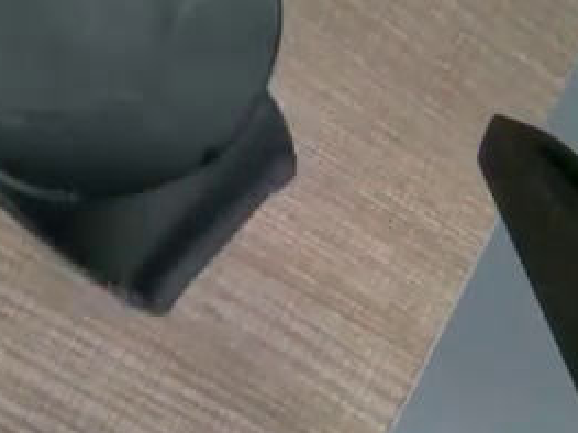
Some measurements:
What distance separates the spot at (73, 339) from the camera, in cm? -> 20.6 cm.
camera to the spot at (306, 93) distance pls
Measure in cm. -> 23.7 cm.
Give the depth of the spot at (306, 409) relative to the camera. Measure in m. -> 0.238 m.
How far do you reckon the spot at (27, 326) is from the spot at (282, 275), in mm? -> 81 mm.
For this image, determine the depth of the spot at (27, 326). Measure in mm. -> 201 mm.
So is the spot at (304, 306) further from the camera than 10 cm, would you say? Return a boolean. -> True
